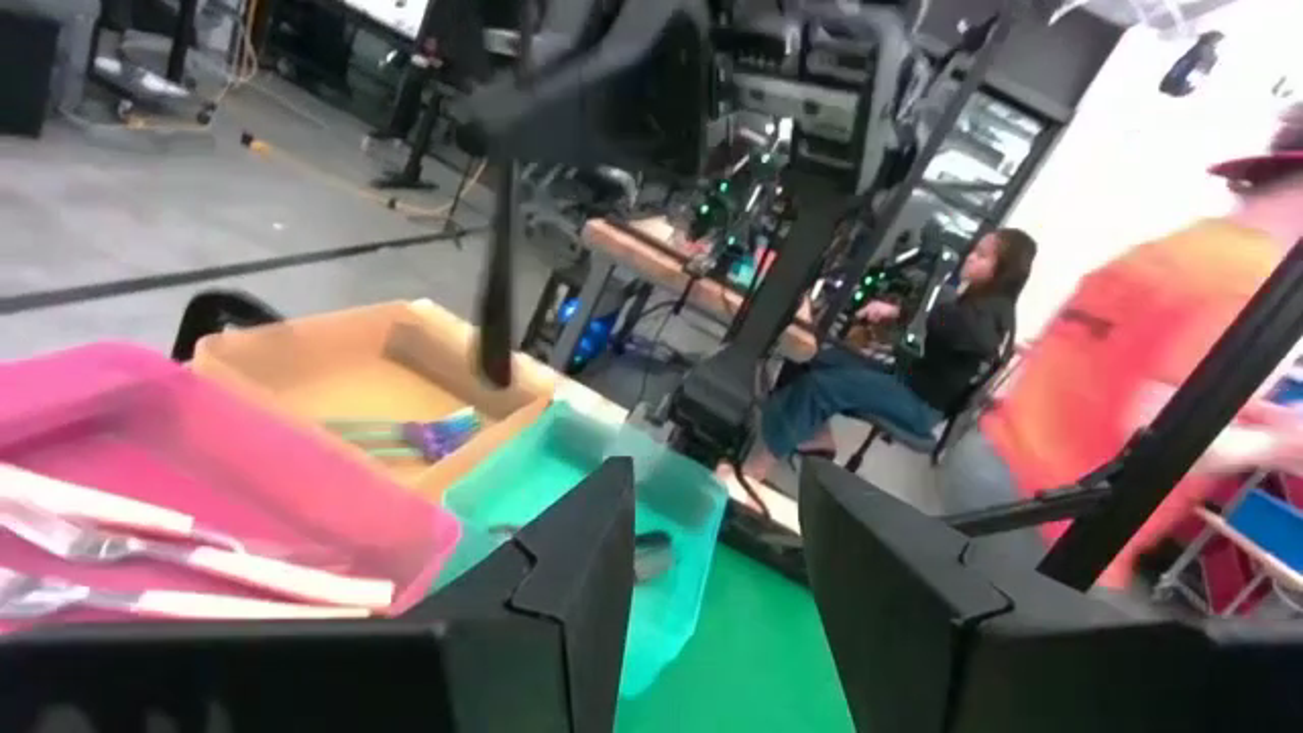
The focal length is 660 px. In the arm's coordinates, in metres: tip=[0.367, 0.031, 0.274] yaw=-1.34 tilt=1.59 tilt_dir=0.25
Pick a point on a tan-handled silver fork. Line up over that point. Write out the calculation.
Tan-handled silver fork: at (66, 538)
Where the gripper would land: below the picture
Error right in the picture ≈ -0.226 m
Error up in the picture ≈ 0.198 m
Picture right, in the arm's axes = (cos(yaw), sin(yaw)) = (cos(-1.34), sin(-1.34)) = (0.229, -0.973)
Picture up, in the arm's axes = (-sin(yaw), cos(yaw)) = (0.973, 0.229)
Move = error right · picture right + error up · picture up = -0.226 · (0.229, -0.973) + 0.198 · (0.973, 0.229) = (0.141, 0.265) m
Goal = tip + move = (0.367, 0.031) + (0.141, 0.265) = (0.508, 0.296) m
Distance to move = √(0.141² + 0.265²) = 0.300 m
Lined up before moving (within 0.02 m)? 0.300 ≥ 0.02, so no
